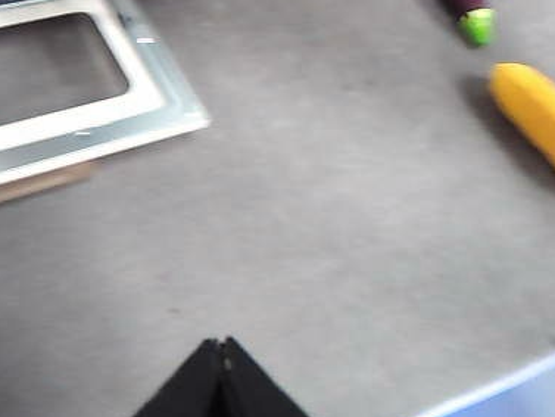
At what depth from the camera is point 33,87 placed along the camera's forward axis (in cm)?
49.2

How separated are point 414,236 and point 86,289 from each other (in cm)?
24.2

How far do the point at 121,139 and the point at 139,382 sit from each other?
156 millimetres

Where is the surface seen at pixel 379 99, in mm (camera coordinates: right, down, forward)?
(84, -91, 573)

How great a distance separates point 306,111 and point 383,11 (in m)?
0.153

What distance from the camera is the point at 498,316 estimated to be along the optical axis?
489 millimetres

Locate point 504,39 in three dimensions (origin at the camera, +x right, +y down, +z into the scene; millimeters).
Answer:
(210, -158, 652)

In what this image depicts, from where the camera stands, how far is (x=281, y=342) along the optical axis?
1.437 ft

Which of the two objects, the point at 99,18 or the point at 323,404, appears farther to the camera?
the point at 99,18

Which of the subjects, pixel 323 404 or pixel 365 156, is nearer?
pixel 323 404

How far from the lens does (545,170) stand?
0.574m

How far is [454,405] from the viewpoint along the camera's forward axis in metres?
0.445

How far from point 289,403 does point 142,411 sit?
22 millimetres

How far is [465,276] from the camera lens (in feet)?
1.641

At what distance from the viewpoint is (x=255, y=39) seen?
57.6cm

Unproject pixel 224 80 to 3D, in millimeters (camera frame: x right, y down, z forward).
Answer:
(-43, -104, 544)

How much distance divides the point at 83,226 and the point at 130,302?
0.211 feet

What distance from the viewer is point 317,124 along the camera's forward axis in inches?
21.35

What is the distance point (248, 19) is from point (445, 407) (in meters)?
0.352

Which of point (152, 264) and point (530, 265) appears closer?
point (152, 264)

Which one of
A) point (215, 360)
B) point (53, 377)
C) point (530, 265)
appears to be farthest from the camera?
point (530, 265)

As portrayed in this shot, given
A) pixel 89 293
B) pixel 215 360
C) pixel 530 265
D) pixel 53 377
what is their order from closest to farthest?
pixel 215 360 < pixel 53 377 < pixel 89 293 < pixel 530 265

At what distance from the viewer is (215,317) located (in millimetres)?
435
